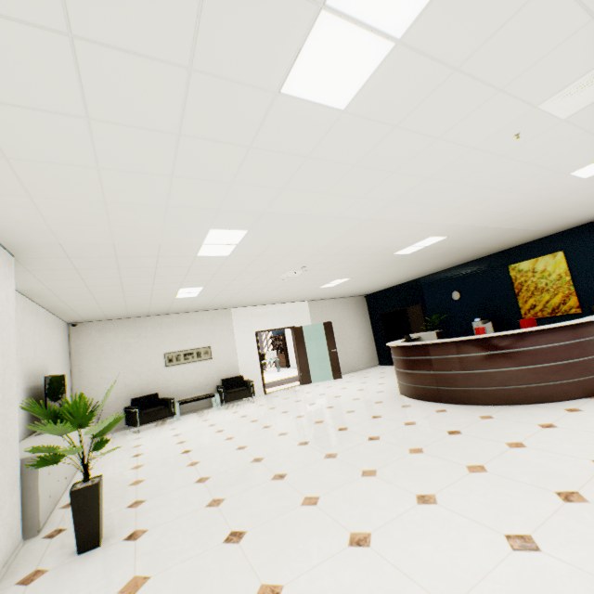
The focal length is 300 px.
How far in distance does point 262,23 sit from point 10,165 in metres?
1.91

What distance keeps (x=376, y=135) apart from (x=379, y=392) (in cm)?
624

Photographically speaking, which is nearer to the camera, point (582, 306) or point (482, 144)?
point (482, 144)

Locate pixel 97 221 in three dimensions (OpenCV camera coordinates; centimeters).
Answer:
(-195, -74, 291)

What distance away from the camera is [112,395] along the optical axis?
8000 mm

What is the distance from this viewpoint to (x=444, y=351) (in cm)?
530

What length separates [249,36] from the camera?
1.44 metres

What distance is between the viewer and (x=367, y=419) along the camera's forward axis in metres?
5.17

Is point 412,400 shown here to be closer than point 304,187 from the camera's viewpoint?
No

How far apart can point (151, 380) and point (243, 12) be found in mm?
8951

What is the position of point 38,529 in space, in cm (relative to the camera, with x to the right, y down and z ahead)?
(-271, 244, 312)

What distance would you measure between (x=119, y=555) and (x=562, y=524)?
3.44 m

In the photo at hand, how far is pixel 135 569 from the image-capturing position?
2.33 meters

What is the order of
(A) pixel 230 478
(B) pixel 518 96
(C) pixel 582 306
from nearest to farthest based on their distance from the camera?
(B) pixel 518 96 → (A) pixel 230 478 → (C) pixel 582 306

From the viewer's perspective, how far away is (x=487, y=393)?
190 inches

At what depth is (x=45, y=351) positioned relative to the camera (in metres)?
5.74

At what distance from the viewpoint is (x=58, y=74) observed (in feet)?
4.80

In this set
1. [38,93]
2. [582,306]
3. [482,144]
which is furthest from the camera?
[582,306]

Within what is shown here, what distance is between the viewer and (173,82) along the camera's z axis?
1604mm

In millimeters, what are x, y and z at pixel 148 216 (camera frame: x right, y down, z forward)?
(-1491, -809, 2992)

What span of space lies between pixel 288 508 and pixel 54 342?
6315 millimetres

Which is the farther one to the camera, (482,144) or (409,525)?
(482,144)

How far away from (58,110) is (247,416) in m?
6.66
